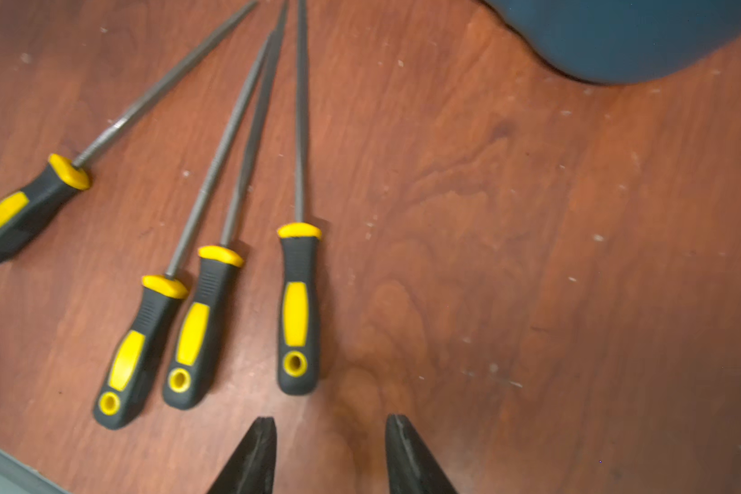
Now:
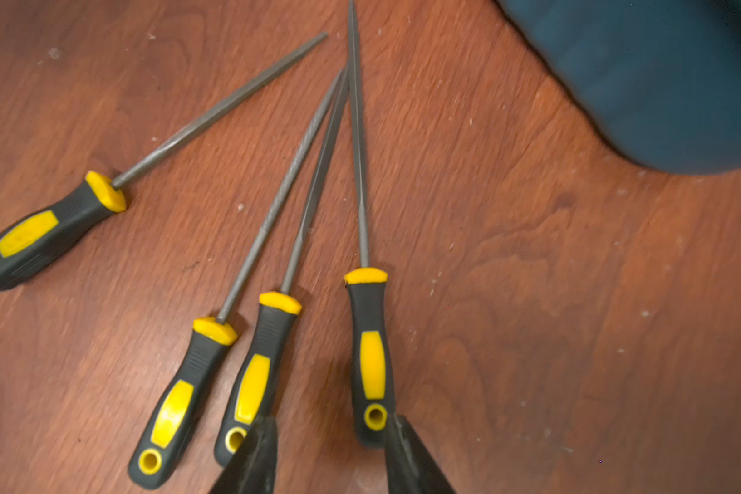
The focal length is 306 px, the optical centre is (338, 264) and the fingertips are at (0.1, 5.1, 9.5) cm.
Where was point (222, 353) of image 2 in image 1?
[172, 305]
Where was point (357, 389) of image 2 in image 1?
[279, 337]
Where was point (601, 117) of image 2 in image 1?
[530, 36]
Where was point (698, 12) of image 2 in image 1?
out of view
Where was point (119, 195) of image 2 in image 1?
[80, 173]
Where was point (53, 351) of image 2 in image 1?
[37, 317]
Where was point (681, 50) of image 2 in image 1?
out of view
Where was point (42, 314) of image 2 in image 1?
[27, 285]
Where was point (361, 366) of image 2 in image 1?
[284, 315]
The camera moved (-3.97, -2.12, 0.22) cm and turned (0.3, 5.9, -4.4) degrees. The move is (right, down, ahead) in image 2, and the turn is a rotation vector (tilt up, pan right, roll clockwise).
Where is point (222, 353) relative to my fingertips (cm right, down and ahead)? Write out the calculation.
Same point in image 1: (172, 305)
Lens distortion: small
Corrected for the turn = (172, 305) rotated by (-0.3, -5.9, 4.4) degrees = (126, 294)
Parallax in x = 126 - 222 = -96 px
Pixels from centre = 126 - 338 = -212 px
Depth = (focal length * move right - pixels from centre * move ahead) / parallax = (306 * (-3.97) - (-212) * 0.22) / (-96) = (-1214.82 - (-46.64)) / (-96) = -1168.18 / (-96) = 12.2 cm
Right of the camera: about -4.6 cm
Down from the camera: about 3.3 cm
From the fingertips = (right, down, depth) - fingertips = (-4.6, 3.3, 12.2) - (0.1, 5.1, 9.5) = (-4.7, -1.8, 2.7) cm
Between the fingers? no
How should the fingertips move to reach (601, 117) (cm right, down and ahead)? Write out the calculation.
Same point in image 1: (530, 36)
Lens distortion: small
Corrected for the turn = (530, 36) rotated by (-0.3, -5.9, 4.4) degrees = (503, 65)
Parallax in x = 503 - 601 = -98 px
Pixels from centre = 503 - 338 = 165 px
Depth = (focal length * move right - pixels from centre * move ahead) / parallax = (306 * (-3.97) - 165 * 0.22) / (-98) = (-1214.82 - 36.3) / (-98) = -1251.12 / (-98) = 12.8 cm
Right of the camera: about 11.1 cm
Down from the camera: about -5.8 cm
From the fingertips = (right, down, depth) - fingertips = (11.1, -5.8, 12.8) - (0.1, 5.1, 9.5) = (11.0, -10.9, 3.3) cm
Between the fingers? no
